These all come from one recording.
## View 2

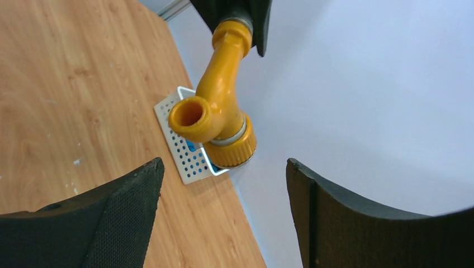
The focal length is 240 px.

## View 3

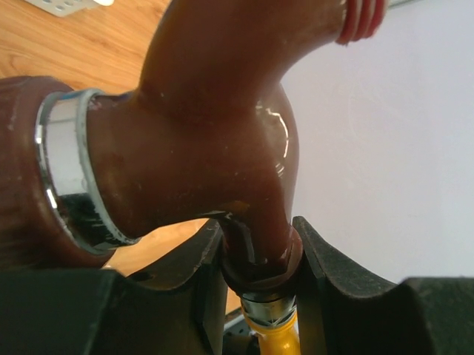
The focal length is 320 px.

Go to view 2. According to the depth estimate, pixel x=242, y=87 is 77.2 cm from the camera.
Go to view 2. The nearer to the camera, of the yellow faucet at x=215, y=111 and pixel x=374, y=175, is the yellow faucet at x=215, y=111.
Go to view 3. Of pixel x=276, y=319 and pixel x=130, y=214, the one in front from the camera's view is pixel x=130, y=214.
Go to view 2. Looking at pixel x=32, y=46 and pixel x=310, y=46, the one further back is pixel x=310, y=46.
